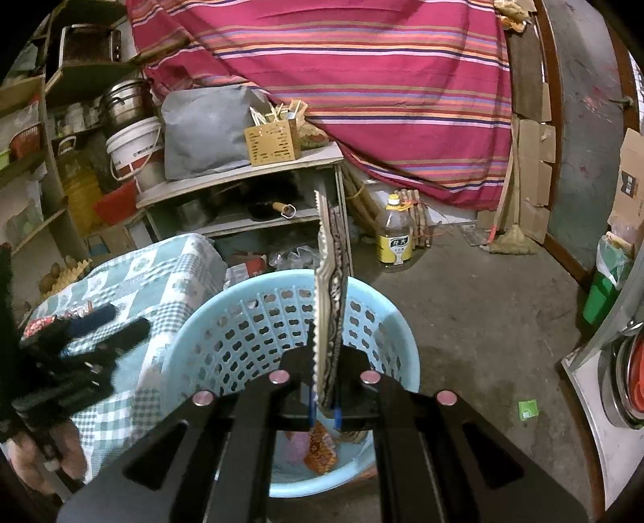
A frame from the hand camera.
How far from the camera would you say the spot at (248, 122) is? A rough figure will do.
I'd estimate 28 in.
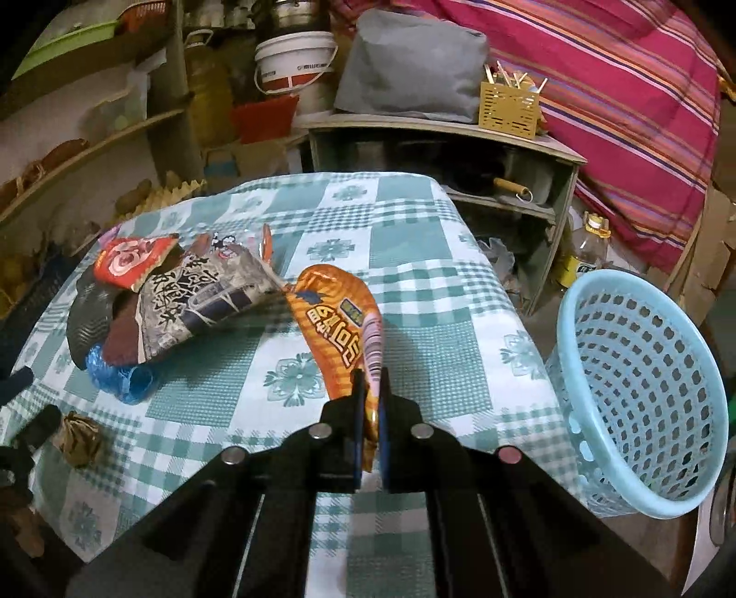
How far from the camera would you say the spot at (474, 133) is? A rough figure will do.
I'd estimate 22 in.
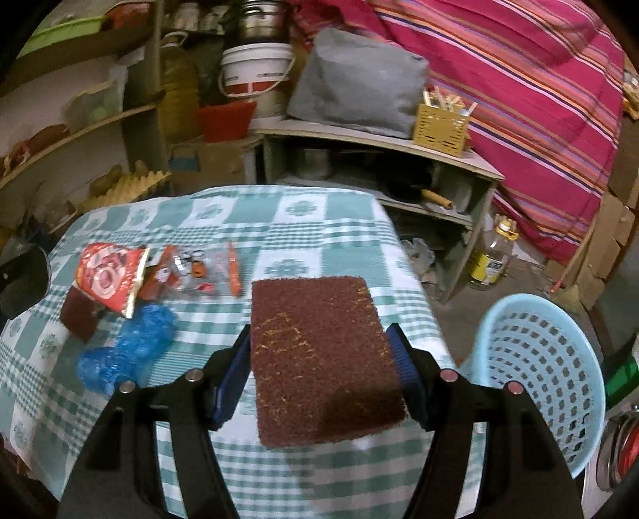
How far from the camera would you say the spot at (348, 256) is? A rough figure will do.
I'd estimate 12 in.
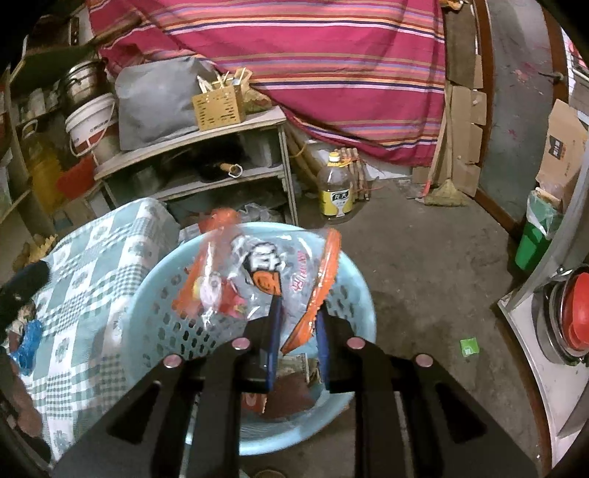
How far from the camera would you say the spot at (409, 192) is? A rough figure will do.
I'd estimate 49 in.
